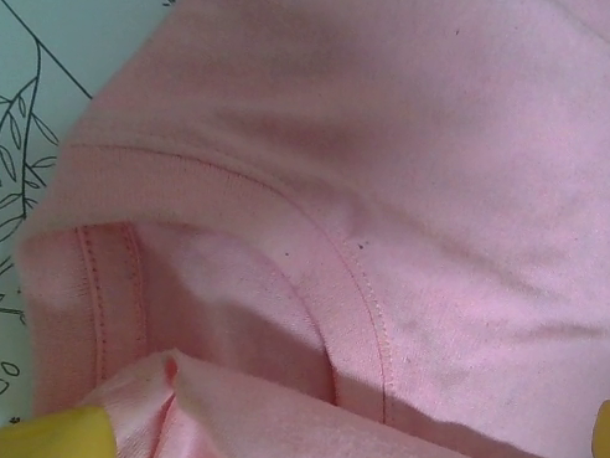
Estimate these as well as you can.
Q1. What's the front-to-back distance from pixel <363, 226> to pixel <606, 190>, relative to the camera? A rough figure will do.
A1. 38 millimeters farther.

Q2. Is pixel <228, 425> more than 87 millimeters from where the picture was taken?
A2. Yep.

Q3. Please report the distance between the lens and pixel <422, 44>. A rough figure will do.
A3. It's about 139 millimeters away.

Q4. Distance between pixel <215, 340> and pixel <363, 226> please
A rough figure will do.
A4. The distance is about 51 millimeters.

Q5. How far into the scene is pixel <249, 339>, counting from the camera? A rough figure will do.
A5. Pixel <249, 339> sits about 128 millimeters away.

